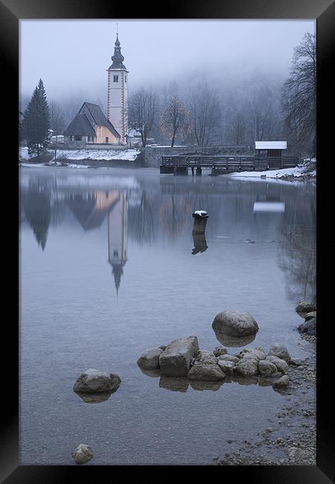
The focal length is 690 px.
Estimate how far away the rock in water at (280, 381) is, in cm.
577.3
